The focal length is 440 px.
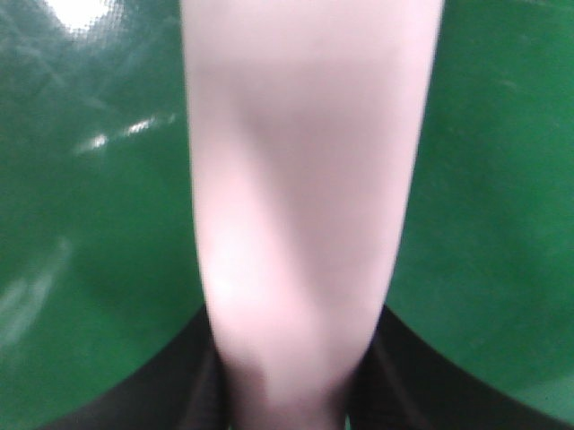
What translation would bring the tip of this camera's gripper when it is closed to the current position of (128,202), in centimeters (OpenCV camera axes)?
(-5.2, -2.9, 2.1)

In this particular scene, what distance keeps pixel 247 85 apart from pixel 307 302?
0.138 ft

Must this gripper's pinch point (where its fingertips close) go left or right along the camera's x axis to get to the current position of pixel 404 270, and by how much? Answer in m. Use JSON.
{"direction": "right", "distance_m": 0.043}

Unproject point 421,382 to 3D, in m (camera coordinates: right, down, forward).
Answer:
(0.021, 0.029, 0.071)

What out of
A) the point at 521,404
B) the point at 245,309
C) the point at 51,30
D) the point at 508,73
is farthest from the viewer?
the point at 508,73

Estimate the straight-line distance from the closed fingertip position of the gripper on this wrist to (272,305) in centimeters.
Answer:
3.6

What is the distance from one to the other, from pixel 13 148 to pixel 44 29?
3.7cm

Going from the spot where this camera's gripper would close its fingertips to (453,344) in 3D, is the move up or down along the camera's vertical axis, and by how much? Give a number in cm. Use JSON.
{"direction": "down", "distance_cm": 3.0}

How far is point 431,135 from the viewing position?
0.148 metres

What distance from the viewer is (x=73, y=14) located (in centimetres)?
12.0

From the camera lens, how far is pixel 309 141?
0.075 meters

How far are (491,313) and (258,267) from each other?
13.5 centimetres

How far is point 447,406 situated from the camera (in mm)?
63

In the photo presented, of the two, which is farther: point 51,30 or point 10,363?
point 10,363

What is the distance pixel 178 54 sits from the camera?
0.128 m

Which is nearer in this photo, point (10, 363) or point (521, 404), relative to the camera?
point (521, 404)

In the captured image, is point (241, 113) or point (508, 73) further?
point (508, 73)

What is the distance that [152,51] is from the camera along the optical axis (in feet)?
0.417

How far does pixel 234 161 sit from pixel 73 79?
0.249 ft

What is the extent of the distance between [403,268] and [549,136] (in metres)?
0.068

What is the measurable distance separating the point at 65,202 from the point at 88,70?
1.62 inches

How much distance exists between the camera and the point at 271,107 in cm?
7.3

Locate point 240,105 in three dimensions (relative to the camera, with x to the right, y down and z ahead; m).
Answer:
(-0.008, -0.016, 0.075)

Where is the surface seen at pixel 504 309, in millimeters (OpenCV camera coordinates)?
(87, 45, 182)

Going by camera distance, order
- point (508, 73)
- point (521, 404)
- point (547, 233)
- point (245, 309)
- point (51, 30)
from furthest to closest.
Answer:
point (547, 233)
point (508, 73)
point (51, 30)
point (245, 309)
point (521, 404)

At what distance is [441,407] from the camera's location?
0.206 feet

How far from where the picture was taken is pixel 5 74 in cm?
12.6
